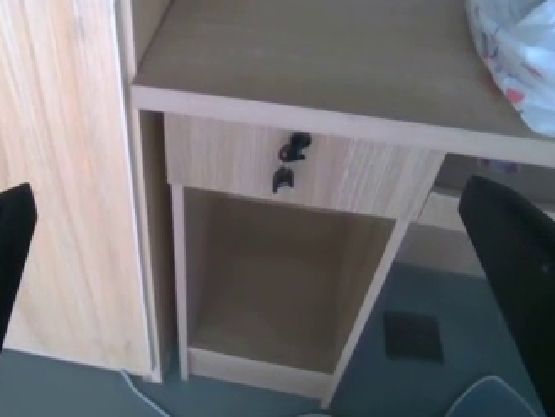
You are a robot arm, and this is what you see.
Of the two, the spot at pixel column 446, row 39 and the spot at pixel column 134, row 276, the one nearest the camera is the spot at pixel column 446, row 39.
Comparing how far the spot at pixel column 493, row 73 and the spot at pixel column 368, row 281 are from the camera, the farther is the spot at pixel column 368, row 281.
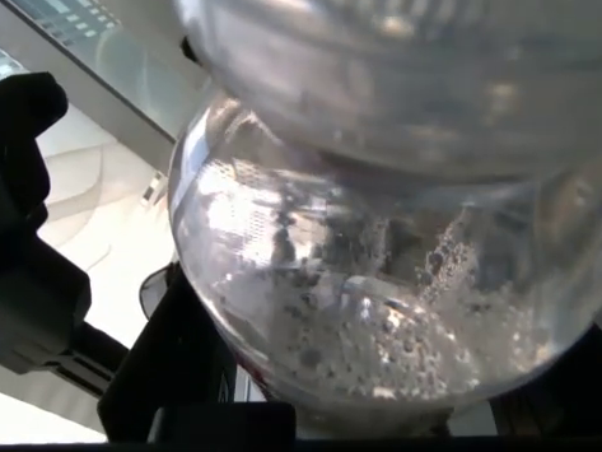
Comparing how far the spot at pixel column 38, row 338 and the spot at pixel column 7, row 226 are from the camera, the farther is the spot at pixel column 38, row 338.
